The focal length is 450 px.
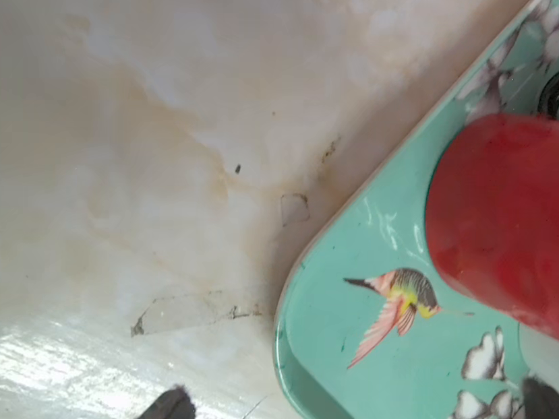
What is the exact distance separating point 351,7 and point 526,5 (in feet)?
0.327

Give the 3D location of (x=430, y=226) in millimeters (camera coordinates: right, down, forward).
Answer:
(70, 7, 202)

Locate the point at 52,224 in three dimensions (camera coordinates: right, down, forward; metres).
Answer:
(-0.068, 0.003, 0.155)

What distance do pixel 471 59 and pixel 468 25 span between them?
0.015 meters

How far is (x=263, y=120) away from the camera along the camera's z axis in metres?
0.172

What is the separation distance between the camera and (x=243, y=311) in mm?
185

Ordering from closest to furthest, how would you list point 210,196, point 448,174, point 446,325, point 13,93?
1. point 13,93
2. point 210,196
3. point 448,174
4. point 446,325

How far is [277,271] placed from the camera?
0.612 ft

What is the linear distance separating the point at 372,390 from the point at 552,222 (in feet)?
0.373

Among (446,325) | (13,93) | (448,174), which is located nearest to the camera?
(13,93)

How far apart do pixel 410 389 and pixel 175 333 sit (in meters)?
0.121

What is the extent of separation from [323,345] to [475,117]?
12.3cm

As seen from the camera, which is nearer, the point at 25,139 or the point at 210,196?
the point at 25,139

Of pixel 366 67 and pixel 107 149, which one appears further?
pixel 366 67

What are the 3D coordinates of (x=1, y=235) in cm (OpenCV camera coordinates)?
(-8.0, 0.6, 15.1)

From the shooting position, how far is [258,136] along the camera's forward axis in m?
0.172

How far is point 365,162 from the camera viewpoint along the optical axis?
19.1 cm

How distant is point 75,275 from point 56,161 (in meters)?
0.035

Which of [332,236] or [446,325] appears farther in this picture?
[446,325]

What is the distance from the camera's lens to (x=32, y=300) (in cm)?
15.8

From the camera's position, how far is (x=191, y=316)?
0.178 m

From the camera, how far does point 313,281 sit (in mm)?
193

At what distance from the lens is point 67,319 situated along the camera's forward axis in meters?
0.163
